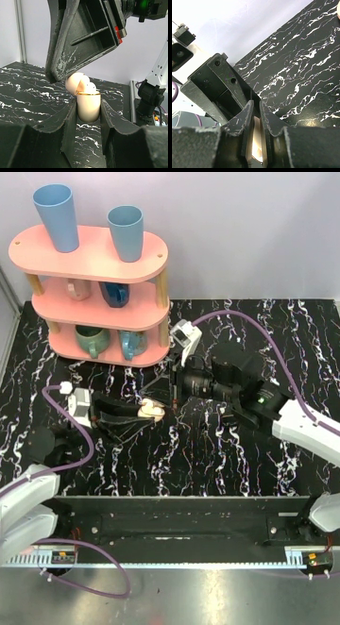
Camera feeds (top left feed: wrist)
(1) Distance of the charging case seen at (88, 106) from the lens?
Solution: 12.0 cm
(2) Next, the distance between the lid seen at (72, 82) and the charging case seen at (88, 106).
Solution: 2.6 cm
(3) For this photo, is point (111, 74) or point (78, 5) closer to the camera?
Solution: Point (78, 5)
